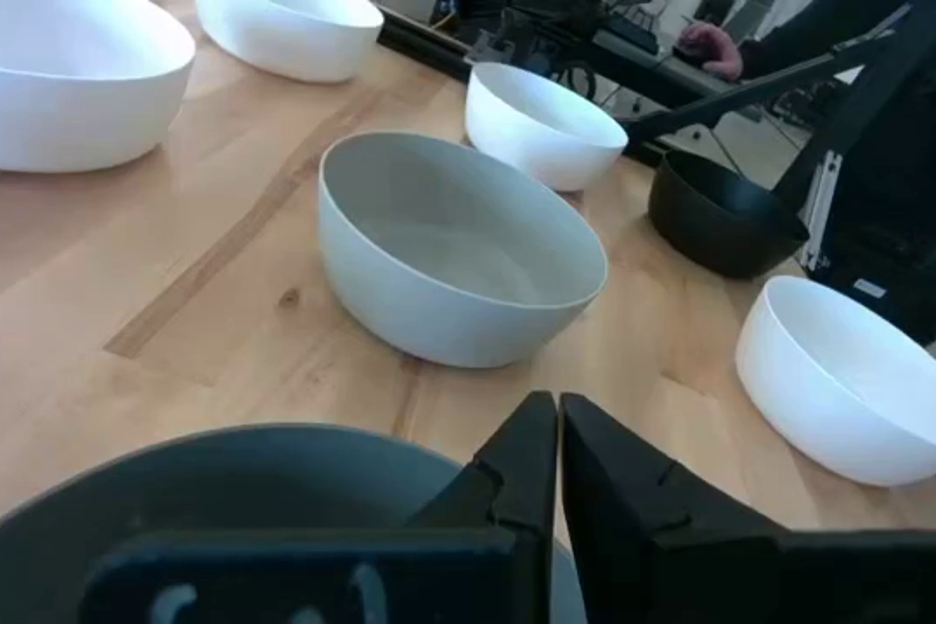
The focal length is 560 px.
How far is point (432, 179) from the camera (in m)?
0.342
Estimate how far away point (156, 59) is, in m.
0.325
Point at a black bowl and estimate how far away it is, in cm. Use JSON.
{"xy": [718, 215], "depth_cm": 47.8}
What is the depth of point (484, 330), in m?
0.265
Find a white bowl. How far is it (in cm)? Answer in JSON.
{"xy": [850, 418], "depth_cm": 32.9}
